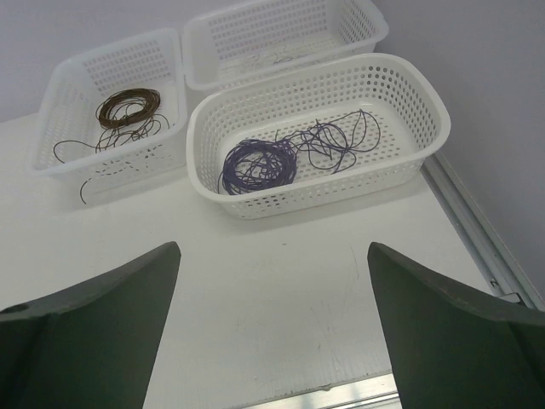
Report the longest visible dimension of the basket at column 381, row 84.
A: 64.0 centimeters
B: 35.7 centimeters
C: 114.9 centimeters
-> B
